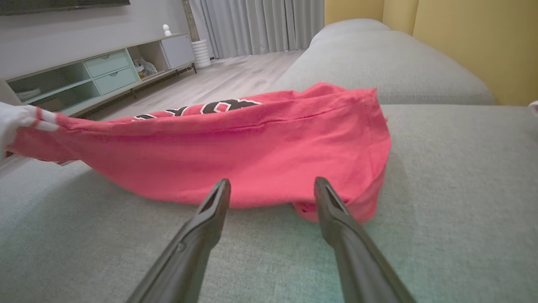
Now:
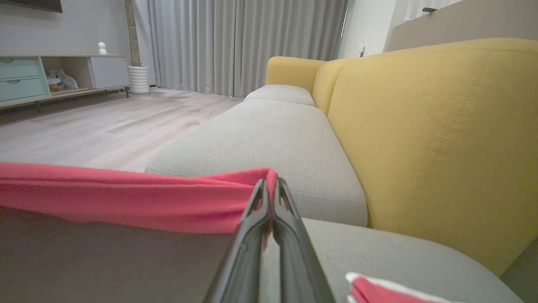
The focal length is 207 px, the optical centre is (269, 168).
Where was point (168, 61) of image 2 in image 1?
[221, 29]
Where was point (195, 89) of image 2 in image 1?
[250, 52]
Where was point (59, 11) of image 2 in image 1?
[128, 3]
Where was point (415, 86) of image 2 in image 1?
out of view
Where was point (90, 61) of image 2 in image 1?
[162, 44]
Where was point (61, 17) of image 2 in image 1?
[130, 9]
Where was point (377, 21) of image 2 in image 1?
out of view
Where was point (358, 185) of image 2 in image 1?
[484, 82]
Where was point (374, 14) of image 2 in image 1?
out of view
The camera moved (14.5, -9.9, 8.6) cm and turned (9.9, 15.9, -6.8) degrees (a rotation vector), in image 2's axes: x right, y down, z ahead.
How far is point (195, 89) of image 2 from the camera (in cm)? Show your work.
Same point in image 1: (250, 52)
Lens distortion: small
Corrected for the turn = (250, 52) rotated by (-9.9, -15.9, 6.8) degrees = (205, 86)
Disparity in x = 205 − 195 = 10 px
Pixels from centre = 205 − 269 = -64 px
Depth = (focal length × move right − pixels from centre × move ahead) / disparity = (207 × 14.5 − (-64) × 8.6) / 10 = (3001.5 − (-550.4)) / 10 = 3551.9 / 10 = 355.2 cm
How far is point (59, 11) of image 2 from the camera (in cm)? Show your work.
Same point in image 1: (128, 3)
Lens distortion: too large to triangulate
Estimated depth ≈ 181.7 cm
